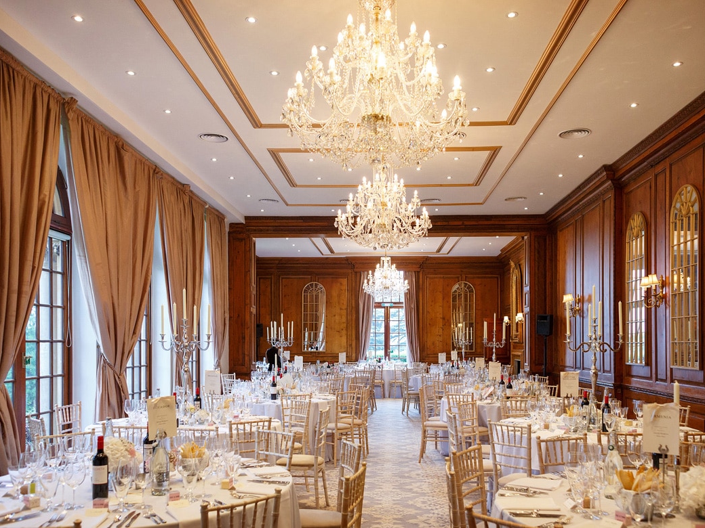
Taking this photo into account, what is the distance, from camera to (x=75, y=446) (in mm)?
4335

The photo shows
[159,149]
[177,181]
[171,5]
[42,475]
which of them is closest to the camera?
[42,475]

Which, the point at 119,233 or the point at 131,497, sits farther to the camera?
the point at 119,233

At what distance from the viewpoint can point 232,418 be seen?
7018mm

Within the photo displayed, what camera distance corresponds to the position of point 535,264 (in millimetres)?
14341

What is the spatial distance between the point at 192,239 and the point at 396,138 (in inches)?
200

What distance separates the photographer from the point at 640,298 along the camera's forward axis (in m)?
9.57

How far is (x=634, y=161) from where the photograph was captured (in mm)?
9472

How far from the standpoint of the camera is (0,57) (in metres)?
5.82

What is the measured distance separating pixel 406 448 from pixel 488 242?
31.6 feet

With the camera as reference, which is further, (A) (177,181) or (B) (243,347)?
(B) (243,347)

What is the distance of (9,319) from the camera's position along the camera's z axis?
18.9 ft

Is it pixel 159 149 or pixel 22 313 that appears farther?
pixel 159 149

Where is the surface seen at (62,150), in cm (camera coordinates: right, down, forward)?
(-348, -136, 768)

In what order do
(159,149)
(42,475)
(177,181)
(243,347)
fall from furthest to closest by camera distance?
(243,347) → (177,181) → (159,149) → (42,475)

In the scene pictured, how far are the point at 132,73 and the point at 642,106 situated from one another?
5886 mm

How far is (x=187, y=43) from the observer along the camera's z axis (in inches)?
237

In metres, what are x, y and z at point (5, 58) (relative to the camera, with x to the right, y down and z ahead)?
(-3.18, -1.89, 5.88)

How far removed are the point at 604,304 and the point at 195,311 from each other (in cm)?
726

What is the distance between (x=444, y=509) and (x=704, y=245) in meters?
4.41

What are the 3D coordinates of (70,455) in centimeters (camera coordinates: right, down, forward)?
(-186, 126, 423)

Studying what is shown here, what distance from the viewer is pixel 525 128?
8.43 meters

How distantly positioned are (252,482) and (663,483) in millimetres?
2409
